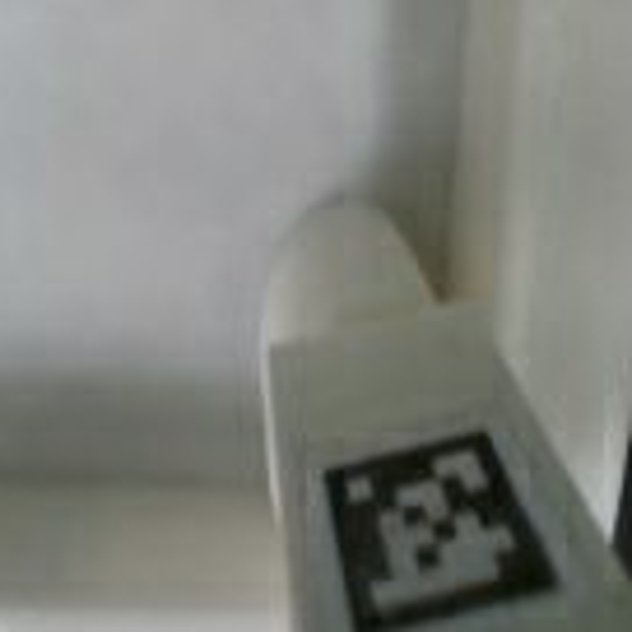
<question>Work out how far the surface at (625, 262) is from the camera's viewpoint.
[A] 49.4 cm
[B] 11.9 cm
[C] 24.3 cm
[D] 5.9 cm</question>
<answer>B</answer>
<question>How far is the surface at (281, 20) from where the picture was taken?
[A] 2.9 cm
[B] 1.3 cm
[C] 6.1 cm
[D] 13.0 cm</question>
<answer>D</answer>
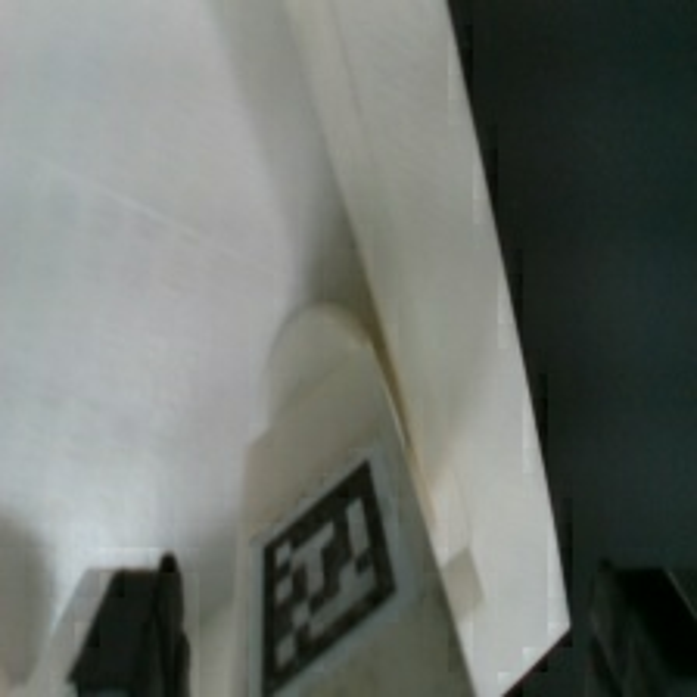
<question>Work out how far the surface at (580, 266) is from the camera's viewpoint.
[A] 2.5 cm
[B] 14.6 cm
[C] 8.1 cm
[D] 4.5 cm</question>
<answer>B</answer>
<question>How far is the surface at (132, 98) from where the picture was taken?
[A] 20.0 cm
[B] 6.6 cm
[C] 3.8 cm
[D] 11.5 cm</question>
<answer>D</answer>
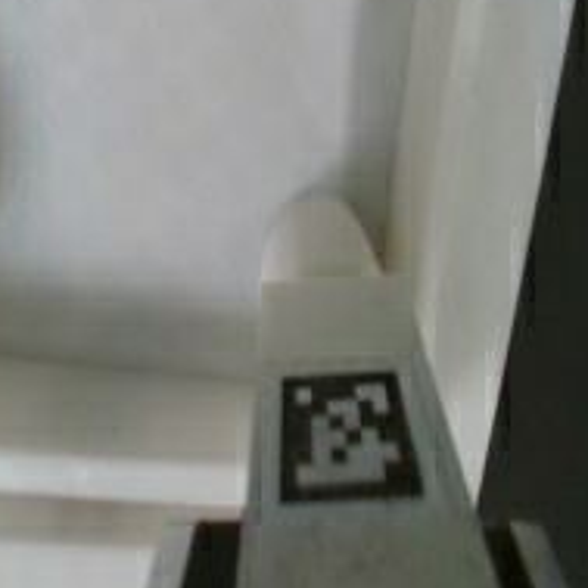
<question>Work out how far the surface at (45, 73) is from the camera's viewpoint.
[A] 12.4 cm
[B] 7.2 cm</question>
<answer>A</answer>
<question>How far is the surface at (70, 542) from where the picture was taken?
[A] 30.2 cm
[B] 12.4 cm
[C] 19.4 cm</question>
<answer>B</answer>
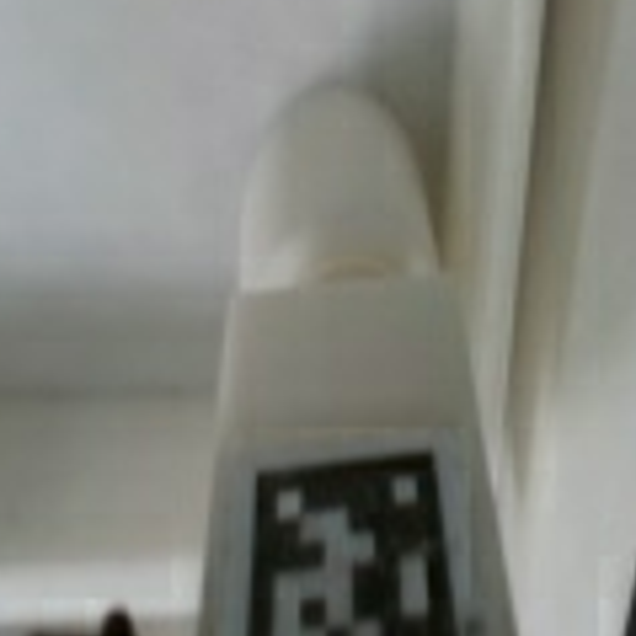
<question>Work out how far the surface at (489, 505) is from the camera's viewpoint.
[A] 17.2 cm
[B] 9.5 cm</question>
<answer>B</answer>
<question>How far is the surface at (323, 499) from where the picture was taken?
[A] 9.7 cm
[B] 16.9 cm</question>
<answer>A</answer>
